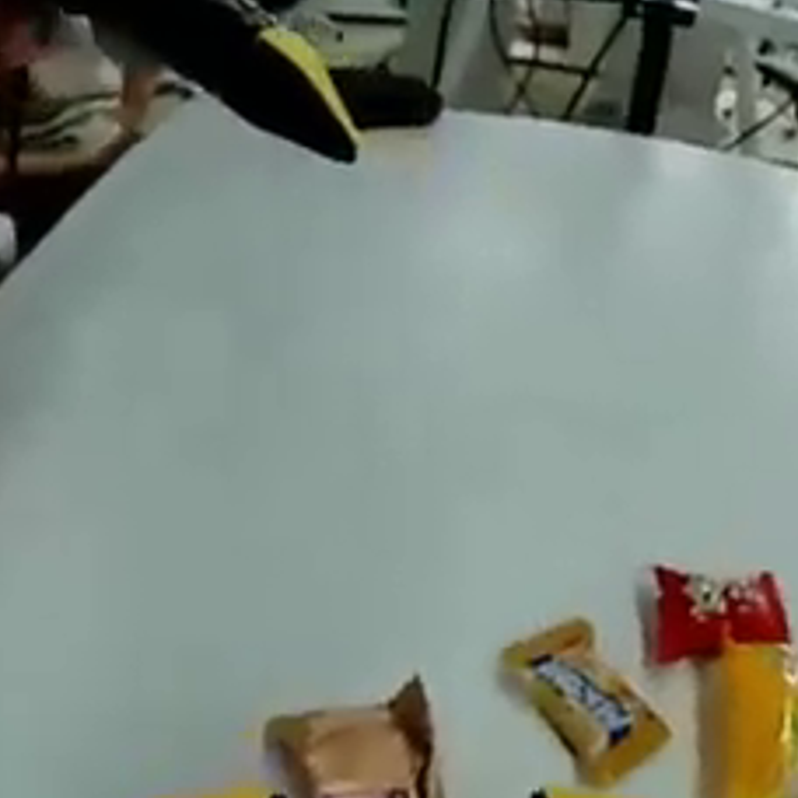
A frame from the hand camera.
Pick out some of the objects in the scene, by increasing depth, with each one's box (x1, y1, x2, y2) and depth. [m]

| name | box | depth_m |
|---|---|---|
| brown snack bar | [500, 620, 668, 788] | 0.168 |
| red wrapped candy | [651, 567, 791, 665] | 0.186 |

